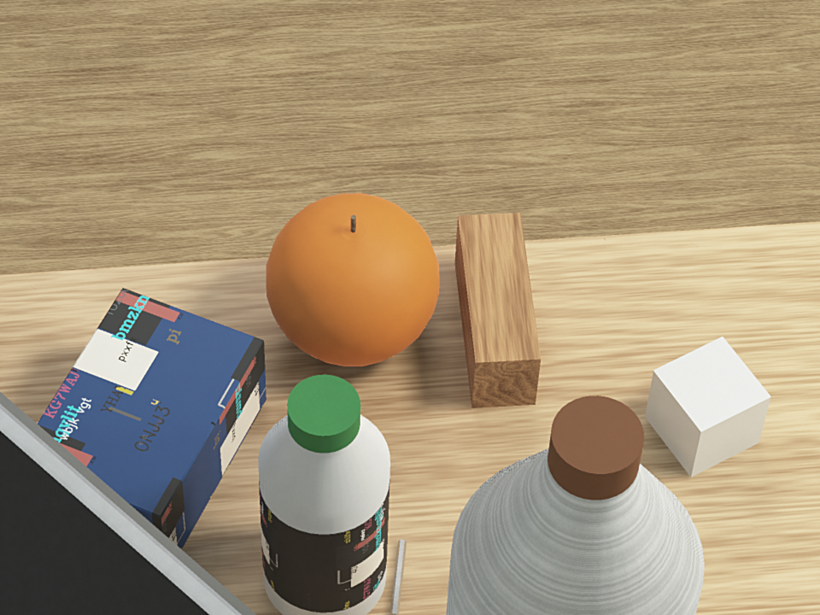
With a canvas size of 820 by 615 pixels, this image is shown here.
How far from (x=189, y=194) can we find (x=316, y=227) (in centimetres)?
118.9

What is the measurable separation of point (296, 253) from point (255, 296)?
76mm

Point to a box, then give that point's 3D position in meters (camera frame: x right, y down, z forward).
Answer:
[160, 407], at (-0.112, 0.045, 1.095)

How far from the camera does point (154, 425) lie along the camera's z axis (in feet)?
3.575

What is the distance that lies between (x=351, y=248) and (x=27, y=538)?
237mm

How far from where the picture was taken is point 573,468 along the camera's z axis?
77.5 cm

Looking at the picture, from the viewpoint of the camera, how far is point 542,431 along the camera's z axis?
3.785 feet

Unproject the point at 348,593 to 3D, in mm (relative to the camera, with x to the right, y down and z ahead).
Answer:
(-27, 125, 1067)

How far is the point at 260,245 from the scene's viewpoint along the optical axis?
2270 millimetres

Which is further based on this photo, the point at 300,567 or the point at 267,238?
the point at 267,238

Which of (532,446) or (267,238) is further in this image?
(267,238)

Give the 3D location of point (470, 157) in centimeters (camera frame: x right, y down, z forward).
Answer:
(5.8, -14.4, 233.9)

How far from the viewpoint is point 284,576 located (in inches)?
41.85

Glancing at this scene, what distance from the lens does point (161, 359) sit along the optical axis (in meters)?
1.111

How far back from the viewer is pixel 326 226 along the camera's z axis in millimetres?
1128

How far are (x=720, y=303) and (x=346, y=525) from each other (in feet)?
0.890

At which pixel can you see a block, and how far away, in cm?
(496, 310), 114.8 cm

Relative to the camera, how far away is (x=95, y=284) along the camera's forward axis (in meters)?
1.198

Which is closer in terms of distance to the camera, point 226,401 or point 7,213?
point 226,401
